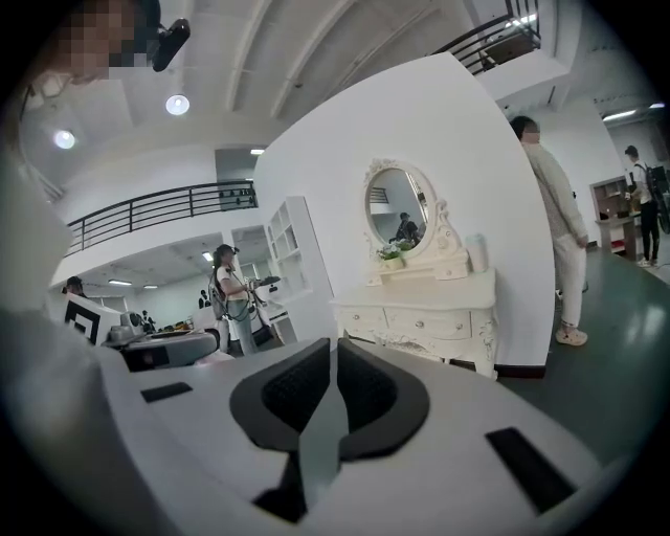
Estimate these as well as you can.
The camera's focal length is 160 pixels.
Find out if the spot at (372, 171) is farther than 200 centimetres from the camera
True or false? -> False.
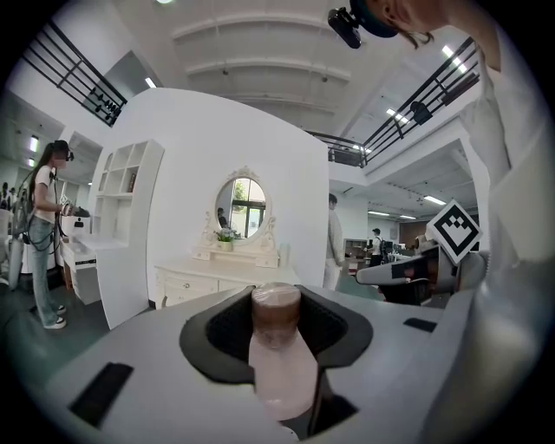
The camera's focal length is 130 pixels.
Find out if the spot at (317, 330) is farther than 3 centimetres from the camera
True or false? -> True.
